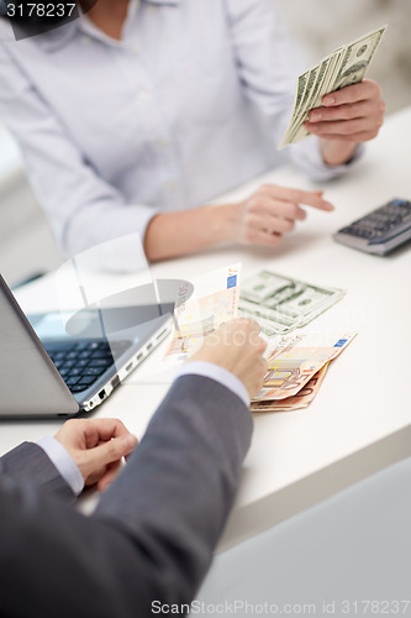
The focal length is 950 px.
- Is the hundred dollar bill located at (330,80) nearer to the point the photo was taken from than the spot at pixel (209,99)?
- yes
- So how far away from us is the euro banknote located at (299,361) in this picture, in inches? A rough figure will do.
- 35 inches
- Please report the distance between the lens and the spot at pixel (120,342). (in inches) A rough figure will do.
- 39 inches
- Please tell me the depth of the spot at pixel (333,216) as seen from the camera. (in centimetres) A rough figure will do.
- 117 centimetres
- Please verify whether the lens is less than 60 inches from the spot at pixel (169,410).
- yes
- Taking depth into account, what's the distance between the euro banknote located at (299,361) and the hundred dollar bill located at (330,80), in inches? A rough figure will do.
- 12 inches
